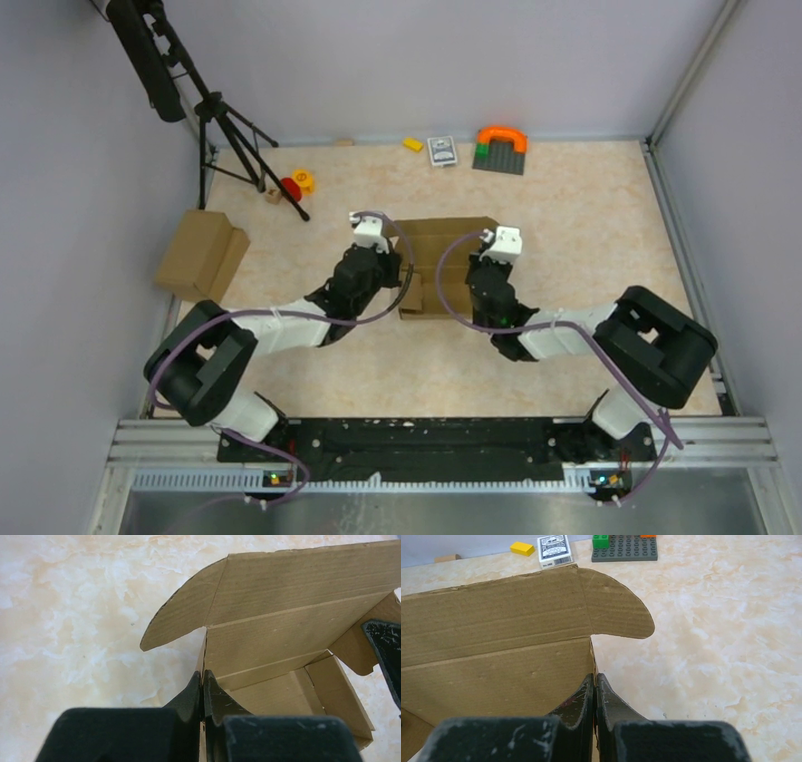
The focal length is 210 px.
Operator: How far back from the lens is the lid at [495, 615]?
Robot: 12.0 centimeters
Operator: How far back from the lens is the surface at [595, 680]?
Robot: 13.2 centimeters
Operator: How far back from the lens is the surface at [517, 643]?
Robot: 13.5 centimeters
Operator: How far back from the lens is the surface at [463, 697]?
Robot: 16.9 centimeters
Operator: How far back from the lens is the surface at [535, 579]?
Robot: 10.6 centimeters
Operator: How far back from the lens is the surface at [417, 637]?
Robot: 12.6 centimeters
